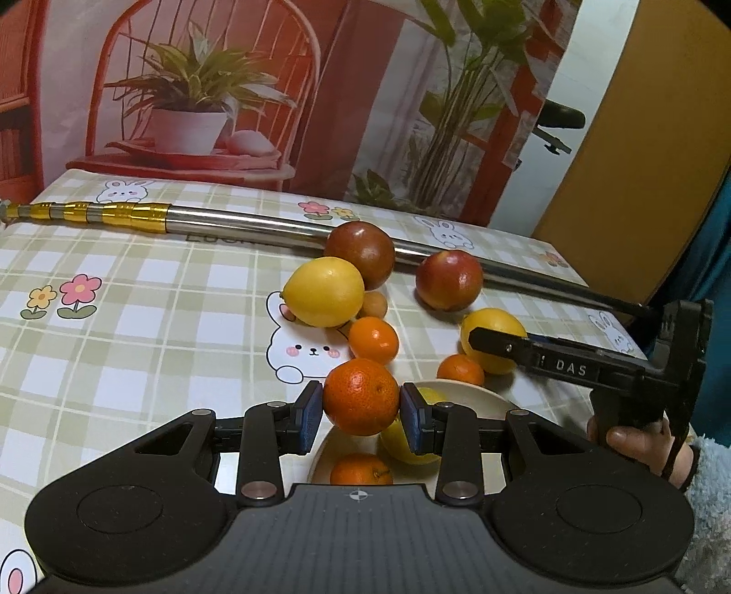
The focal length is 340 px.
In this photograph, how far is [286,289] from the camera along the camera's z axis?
24.2 centimetres

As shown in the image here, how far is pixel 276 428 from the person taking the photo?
9.3 centimetres

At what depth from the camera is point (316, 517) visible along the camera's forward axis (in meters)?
0.052

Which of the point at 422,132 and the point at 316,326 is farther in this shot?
the point at 422,132

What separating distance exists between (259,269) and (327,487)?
25.2 centimetres

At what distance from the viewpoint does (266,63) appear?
429 millimetres

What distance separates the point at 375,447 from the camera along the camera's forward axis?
0.610 feet

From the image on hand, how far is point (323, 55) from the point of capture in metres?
0.444

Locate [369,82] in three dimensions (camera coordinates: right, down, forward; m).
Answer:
(0.018, -0.384, 0.499)

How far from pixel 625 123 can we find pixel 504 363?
58.8cm

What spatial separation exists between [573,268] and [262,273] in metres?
0.564

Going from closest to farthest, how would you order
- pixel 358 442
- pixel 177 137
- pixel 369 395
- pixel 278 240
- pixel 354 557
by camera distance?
pixel 354 557
pixel 369 395
pixel 358 442
pixel 278 240
pixel 177 137

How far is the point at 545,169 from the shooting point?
0.893 metres

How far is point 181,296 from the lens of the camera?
0.239 meters

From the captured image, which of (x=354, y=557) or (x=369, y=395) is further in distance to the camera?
(x=369, y=395)

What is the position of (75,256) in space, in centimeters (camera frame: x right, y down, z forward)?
(-25.9, -4.4, 22.6)

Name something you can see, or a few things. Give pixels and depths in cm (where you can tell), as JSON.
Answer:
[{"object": "dark apple", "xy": [360, 254], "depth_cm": 27.4}, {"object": "mandarin", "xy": [373, 341], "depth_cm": 23.2}, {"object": "worktop", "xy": [137, 283], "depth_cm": 23.2}, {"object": "lemon", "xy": [402, 450]}, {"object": "red apple", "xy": [449, 280], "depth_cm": 29.3}, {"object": "steel pole", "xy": [238, 222], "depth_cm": 30.0}]

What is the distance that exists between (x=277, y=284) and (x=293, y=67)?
405 mm
